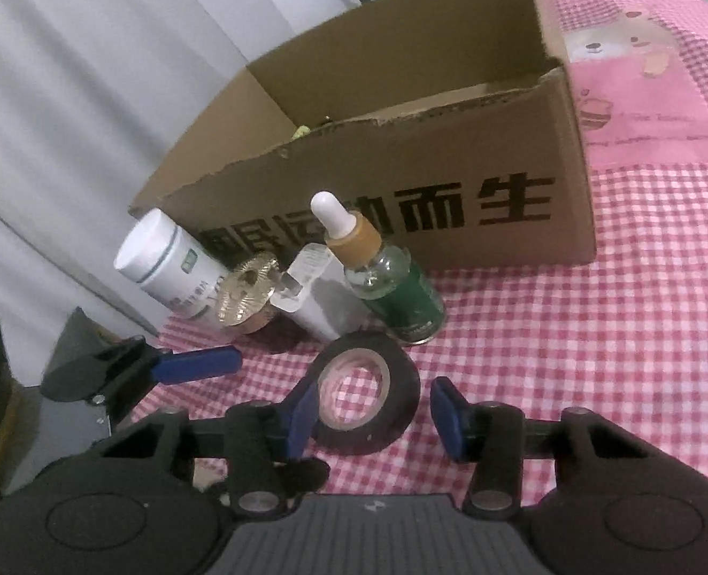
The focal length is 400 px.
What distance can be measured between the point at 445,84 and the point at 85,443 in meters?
0.37

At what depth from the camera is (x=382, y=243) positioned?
6.52 inches

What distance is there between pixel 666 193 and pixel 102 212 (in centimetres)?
123.0

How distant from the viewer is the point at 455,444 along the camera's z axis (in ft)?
0.31

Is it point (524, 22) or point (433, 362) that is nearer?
point (433, 362)

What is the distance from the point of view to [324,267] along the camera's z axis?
206 millimetres

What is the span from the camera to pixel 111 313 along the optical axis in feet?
3.26

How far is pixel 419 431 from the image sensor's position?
0.577ft

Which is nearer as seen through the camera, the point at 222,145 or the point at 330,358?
the point at 330,358

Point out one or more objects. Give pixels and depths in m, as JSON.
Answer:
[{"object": "pink checked cloth", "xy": [646, 354], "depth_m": 0.134}]

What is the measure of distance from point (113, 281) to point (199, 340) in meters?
0.89

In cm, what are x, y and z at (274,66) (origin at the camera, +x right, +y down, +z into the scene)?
(-8.3, -22.3, 35.5)

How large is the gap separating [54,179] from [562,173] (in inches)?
46.67

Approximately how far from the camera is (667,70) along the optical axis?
0.656ft

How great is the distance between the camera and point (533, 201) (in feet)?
0.49

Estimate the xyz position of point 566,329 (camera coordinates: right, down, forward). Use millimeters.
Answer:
(95, 19, 161)

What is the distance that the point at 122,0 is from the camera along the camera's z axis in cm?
87.0
